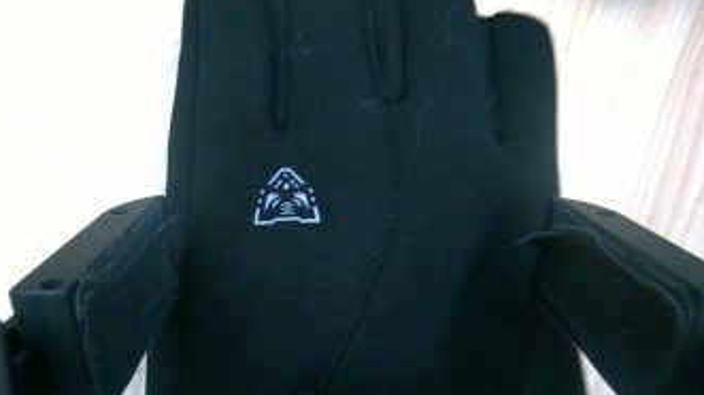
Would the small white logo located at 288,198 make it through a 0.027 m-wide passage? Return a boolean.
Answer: true
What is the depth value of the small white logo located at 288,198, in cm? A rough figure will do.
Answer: 12 cm
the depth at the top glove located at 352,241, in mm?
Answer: 114 mm
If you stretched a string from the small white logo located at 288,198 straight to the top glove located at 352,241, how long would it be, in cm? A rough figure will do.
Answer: 2 cm
